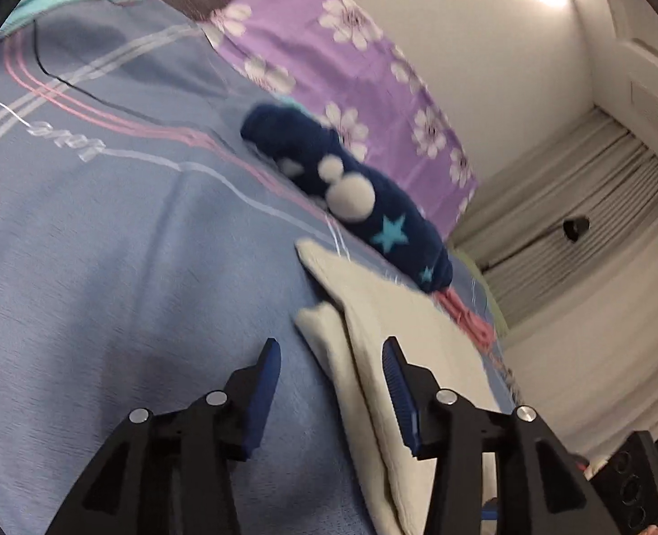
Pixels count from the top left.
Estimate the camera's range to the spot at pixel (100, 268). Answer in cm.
8.6 cm.
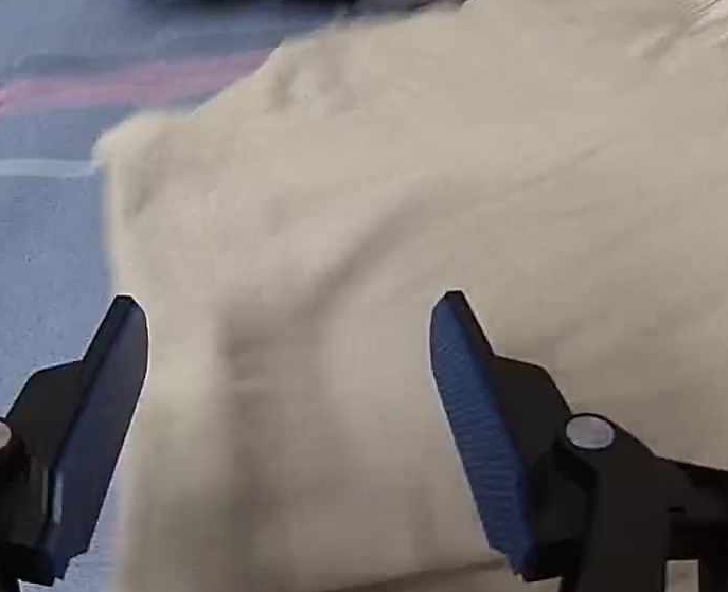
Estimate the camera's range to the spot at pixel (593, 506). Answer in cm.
7.4 cm.
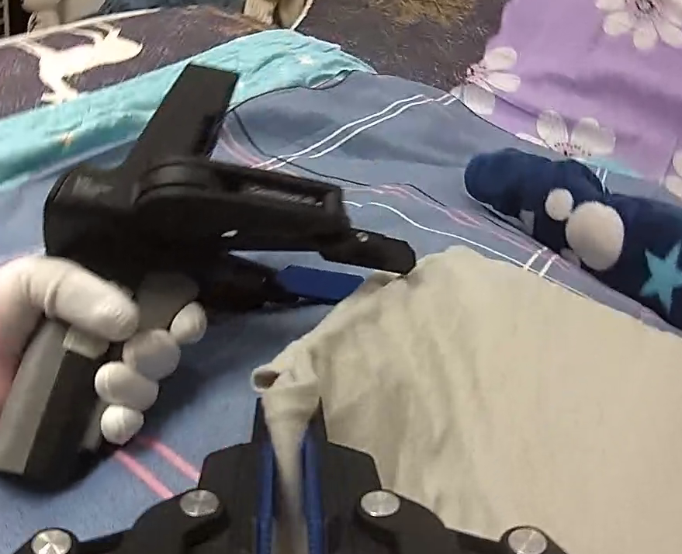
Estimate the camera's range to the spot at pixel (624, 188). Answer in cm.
65.2 cm.
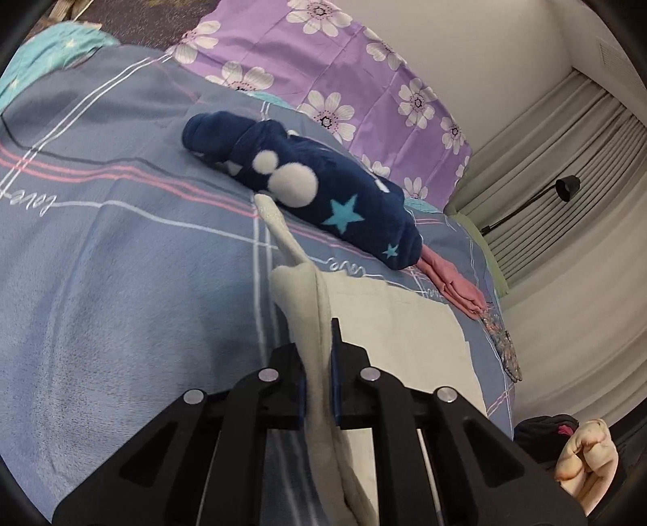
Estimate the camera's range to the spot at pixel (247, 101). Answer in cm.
48.4 cm.
